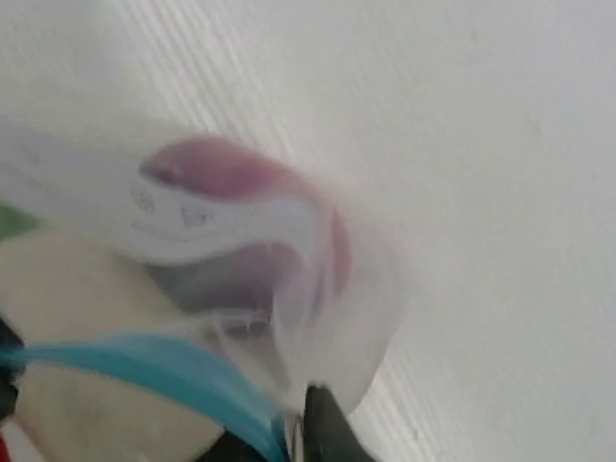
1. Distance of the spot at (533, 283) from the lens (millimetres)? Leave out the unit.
287
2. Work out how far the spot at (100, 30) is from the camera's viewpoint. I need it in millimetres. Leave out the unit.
286
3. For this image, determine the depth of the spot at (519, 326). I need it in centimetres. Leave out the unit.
28.5
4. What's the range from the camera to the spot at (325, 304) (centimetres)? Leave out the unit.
26.8
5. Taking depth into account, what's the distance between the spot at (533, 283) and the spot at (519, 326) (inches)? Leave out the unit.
0.8
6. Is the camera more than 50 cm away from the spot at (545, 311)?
no
